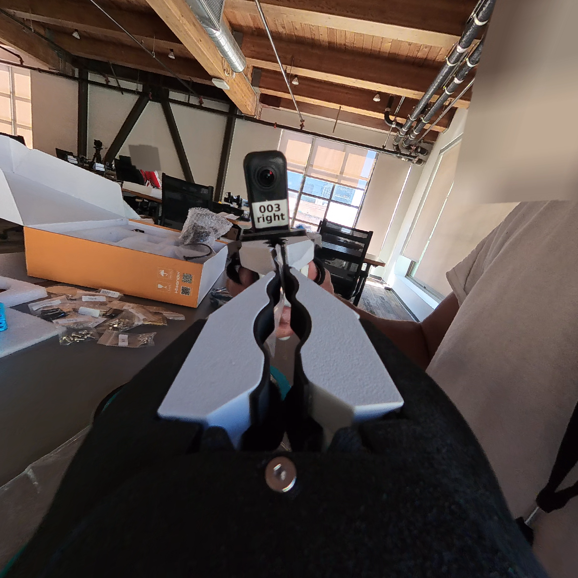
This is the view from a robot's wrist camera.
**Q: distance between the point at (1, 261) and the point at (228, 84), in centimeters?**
~535.7 centimeters

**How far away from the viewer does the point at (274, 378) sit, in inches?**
~13.4 inches

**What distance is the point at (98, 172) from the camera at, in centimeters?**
~473.2 centimeters

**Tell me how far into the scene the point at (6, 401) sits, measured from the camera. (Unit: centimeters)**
~21.7 centimeters

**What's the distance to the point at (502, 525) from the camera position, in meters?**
~0.046 meters

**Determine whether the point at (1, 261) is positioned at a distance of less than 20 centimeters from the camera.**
no

